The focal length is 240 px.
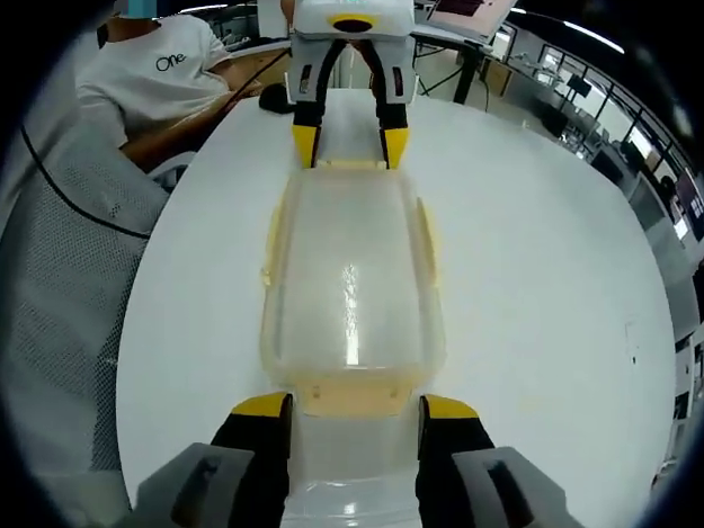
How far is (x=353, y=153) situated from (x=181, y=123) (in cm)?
45.4

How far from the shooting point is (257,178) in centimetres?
21.0

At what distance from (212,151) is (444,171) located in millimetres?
279

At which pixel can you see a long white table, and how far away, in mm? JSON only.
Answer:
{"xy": [529, 274], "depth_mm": 172}

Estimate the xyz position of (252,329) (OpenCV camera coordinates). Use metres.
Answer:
(-0.064, 0.041, 0.140)

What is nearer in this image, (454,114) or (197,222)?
(197,222)

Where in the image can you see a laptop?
[474,7]

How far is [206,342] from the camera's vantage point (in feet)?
0.43

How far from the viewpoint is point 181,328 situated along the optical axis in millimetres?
135

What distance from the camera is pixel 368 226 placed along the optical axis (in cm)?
18.3

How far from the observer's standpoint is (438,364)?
0.13m

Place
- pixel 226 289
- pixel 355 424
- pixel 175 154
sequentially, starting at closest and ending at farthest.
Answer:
pixel 355 424 < pixel 226 289 < pixel 175 154

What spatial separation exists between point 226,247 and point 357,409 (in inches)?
5.91

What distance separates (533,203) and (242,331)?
329 mm

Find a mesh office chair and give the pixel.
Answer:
(56,319)

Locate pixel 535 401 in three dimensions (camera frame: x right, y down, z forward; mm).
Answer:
(141, 101, 117)

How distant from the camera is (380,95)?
0.16 m

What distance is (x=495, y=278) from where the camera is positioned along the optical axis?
16.7cm

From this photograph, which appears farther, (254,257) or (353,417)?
(254,257)

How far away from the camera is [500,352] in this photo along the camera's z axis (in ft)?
0.45
